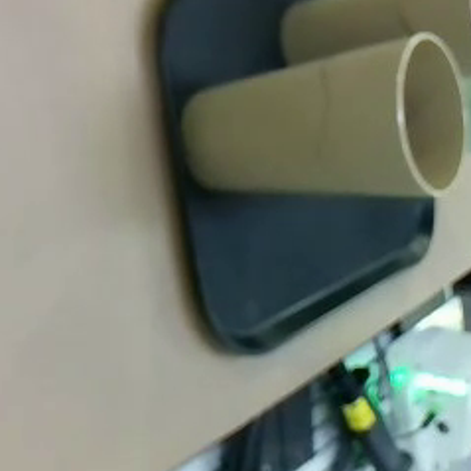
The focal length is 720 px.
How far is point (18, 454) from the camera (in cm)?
34.0
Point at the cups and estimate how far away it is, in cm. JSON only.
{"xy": [328, 119], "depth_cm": 36.8}
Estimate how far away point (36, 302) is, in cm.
35.4
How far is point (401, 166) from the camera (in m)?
0.36
